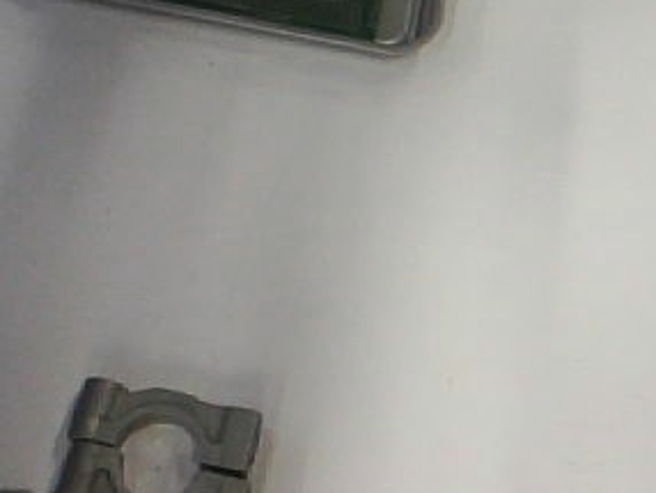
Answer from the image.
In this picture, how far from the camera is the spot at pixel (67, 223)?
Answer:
0.360 m.
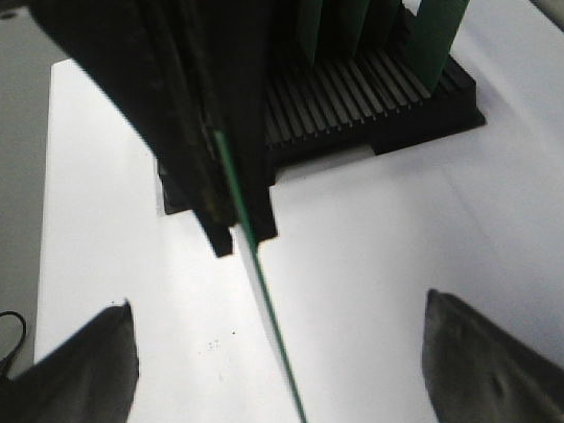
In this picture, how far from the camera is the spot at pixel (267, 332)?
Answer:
0.331 m.
